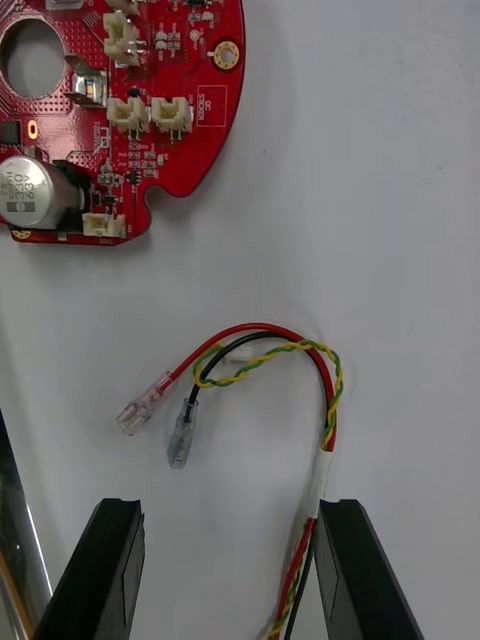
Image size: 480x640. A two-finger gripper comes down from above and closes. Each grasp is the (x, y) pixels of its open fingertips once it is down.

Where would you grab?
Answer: [[56, 101], [254, 134]]

